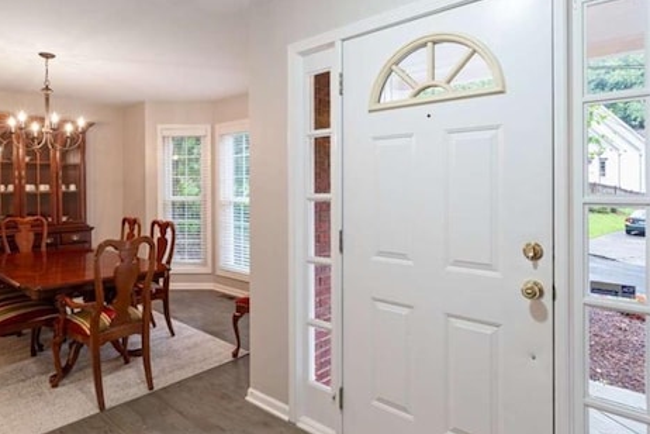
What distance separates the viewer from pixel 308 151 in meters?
2.40

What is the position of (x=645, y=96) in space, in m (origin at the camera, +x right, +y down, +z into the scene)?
(1.03, -0.39, 1.48)

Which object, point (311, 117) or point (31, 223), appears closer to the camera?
point (311, 117)

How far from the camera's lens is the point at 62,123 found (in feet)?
15.5

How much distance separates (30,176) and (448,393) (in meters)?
4.95

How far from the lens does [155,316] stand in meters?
4.56

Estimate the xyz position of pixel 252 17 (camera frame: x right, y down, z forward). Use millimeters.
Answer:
(-456, -1243, 2619)

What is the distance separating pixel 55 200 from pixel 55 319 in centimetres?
244

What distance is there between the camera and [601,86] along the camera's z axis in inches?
61.7

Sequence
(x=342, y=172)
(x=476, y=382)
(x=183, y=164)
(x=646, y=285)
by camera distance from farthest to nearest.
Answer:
(x=183, y=164)
(x=342, y=172)
(x=476, y=382)
(x=646, y=285)

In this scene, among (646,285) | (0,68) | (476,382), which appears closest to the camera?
(646,285)

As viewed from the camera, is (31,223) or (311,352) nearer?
(311,352)

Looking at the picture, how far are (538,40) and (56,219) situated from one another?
201 inches

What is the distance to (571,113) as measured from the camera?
1.59 metres

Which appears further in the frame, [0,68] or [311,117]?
[0,68]

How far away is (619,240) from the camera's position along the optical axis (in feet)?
5.15

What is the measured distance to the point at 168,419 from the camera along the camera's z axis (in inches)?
99.3

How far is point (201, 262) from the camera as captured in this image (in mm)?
5769

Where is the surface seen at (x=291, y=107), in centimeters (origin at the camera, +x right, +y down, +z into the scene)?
(-19, -61, 239)

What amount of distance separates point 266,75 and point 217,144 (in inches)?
127

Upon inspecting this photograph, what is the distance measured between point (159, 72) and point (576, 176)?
3.81 metres

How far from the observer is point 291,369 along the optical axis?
8.21 feet

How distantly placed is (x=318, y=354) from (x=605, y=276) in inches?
56.4
